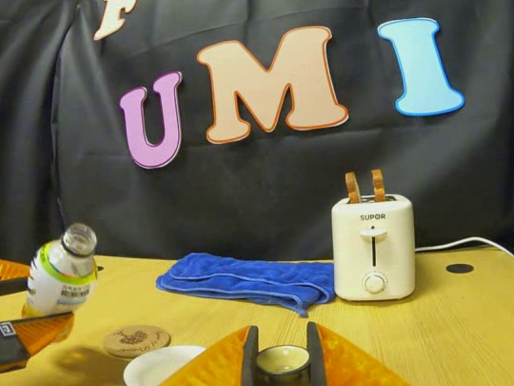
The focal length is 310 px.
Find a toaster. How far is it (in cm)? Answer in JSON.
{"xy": [375, 246], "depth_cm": 41.4}
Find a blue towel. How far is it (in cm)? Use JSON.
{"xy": [246, 280], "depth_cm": 51.2}
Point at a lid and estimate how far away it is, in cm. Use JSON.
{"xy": [282, 365], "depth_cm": 11.4}
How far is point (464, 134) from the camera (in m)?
0.577
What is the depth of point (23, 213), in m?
0.848
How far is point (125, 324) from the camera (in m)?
0.380
